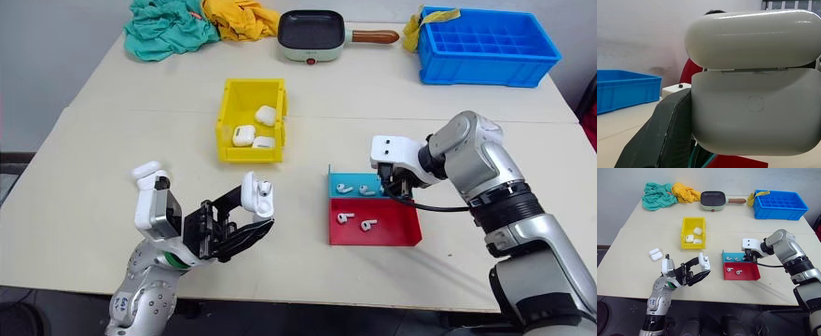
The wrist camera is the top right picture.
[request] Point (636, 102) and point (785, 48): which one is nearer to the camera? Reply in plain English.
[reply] Between point (636, 102) and point (785, 48), the lens is nearest to point (785, 48).
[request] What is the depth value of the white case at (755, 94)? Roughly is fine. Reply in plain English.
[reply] The distance from the camera to the white case at (755, 94) is 9 centimeters.
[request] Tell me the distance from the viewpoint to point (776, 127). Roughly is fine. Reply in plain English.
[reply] Looking through the camera, point (776, 127) is about 8 centimeters away.
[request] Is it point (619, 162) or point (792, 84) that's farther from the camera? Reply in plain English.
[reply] Measured from the camera, the farther of point (619, 162) and point (792, 84) is point (792, 84).
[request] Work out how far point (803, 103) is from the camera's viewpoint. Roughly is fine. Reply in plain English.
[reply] The camera is separated from point (803, 103) by 8 centimeters.
